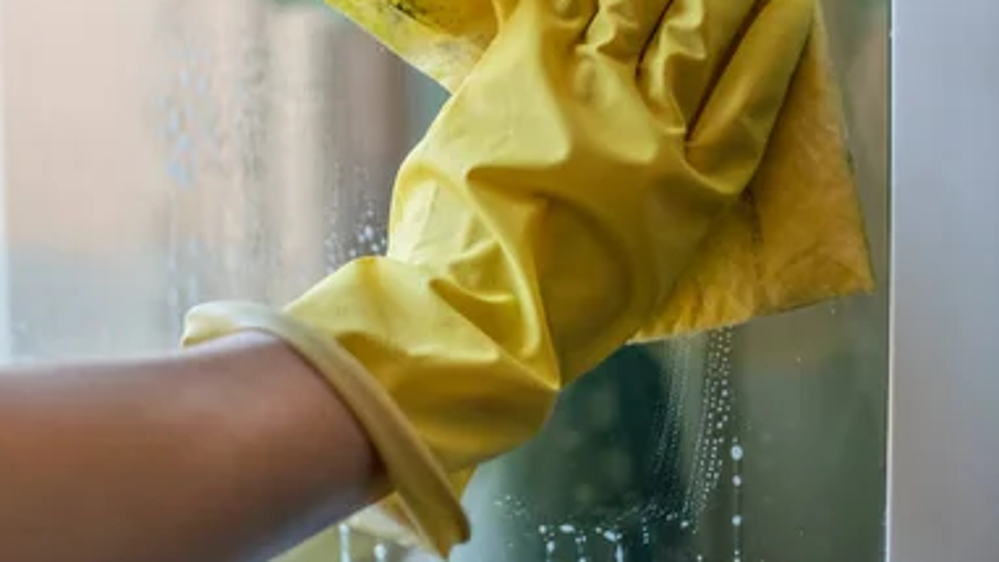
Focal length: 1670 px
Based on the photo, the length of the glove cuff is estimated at 11 cm.
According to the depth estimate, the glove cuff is 53 cm from the camera.
